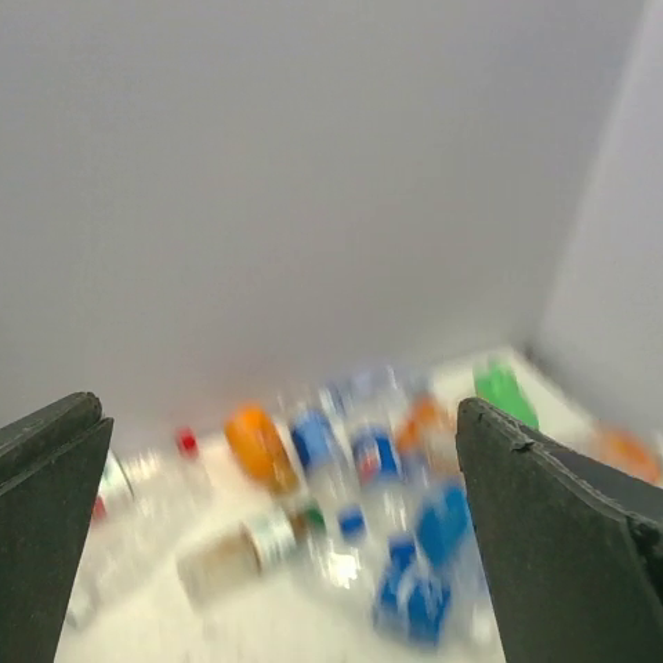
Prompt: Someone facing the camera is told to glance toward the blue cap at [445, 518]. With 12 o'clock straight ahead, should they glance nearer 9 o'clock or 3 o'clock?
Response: 9 o'clock.

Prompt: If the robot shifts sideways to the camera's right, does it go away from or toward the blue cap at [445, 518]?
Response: Toward.

